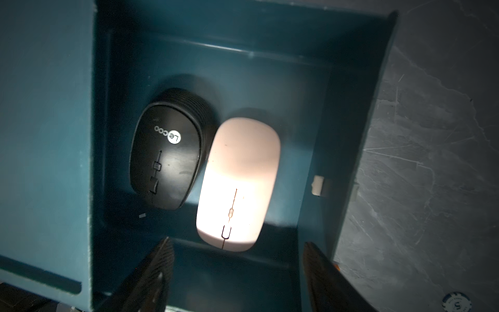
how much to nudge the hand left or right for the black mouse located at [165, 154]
left by 6.2 cm
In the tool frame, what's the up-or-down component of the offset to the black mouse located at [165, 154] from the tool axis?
up by 2.6 cm
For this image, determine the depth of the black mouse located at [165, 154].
13.6 cm
